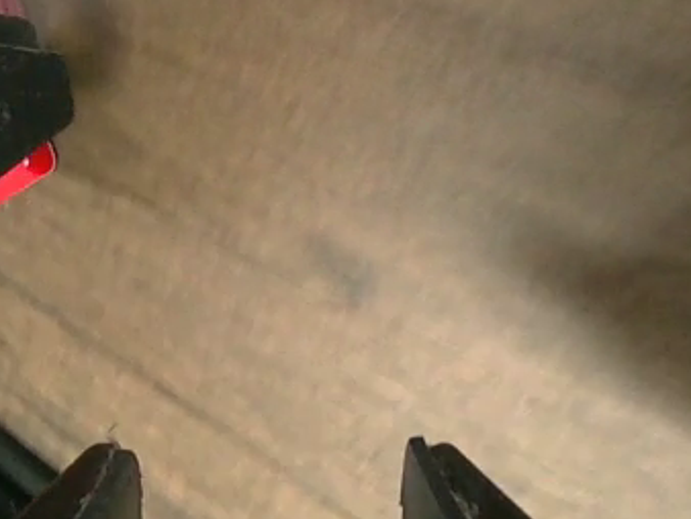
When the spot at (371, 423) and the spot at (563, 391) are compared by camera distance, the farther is the spot at (371, 423).
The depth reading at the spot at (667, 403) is 13 cm.
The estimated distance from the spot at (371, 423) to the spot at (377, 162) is 5 cm.
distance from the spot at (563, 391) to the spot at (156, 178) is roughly 9 cm
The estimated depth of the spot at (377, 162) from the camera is 14 cm.
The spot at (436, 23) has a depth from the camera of 13 cm.
